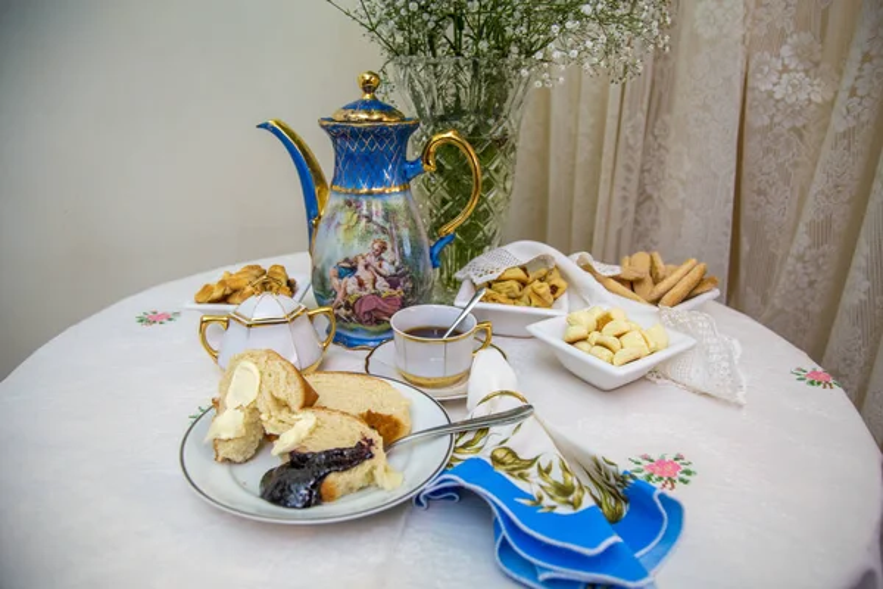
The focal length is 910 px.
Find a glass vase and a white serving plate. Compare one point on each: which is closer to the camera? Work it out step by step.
Glass vase: pixel (484, 128), depth ≈ 92.2 cm
White serving plate: pixel (353, 505), depth ≈ 61.8 cm
Depths: 61.8 < 92.2
Closer to the camera: white serving plate
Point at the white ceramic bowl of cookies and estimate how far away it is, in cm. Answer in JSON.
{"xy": [599, 365], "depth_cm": 75.7}
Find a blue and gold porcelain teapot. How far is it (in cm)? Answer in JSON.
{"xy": [370, 214], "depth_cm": 83.2}
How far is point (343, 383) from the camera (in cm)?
73.6
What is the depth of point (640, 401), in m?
0.77
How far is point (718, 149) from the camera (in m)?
1.16
